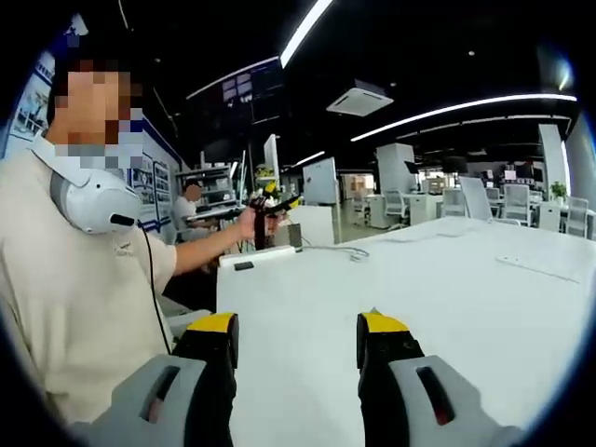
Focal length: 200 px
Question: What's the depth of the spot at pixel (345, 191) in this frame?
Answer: 5.33 metres

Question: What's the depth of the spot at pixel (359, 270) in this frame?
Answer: 0.41 metres

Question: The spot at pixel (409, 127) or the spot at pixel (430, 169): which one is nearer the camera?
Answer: the spot at pixel (409, 127)

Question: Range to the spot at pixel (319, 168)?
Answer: 2.69 metres

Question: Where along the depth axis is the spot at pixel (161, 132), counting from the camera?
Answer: 2.95 metres

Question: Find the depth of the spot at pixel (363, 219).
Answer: 4.92 metres

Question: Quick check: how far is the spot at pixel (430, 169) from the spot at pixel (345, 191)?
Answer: 3.07 metres

